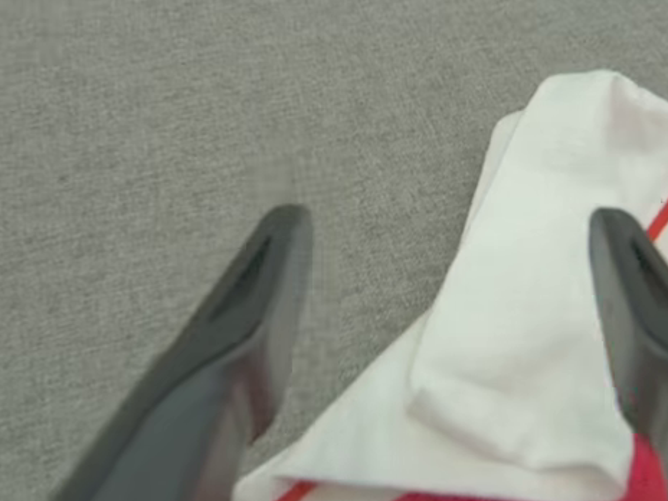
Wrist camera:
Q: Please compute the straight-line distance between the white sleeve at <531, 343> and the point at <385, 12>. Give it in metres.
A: 0.135 metres
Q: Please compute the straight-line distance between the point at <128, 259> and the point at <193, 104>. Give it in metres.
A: 0.054 metres
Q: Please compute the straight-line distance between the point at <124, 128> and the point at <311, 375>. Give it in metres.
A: 0.094 metres
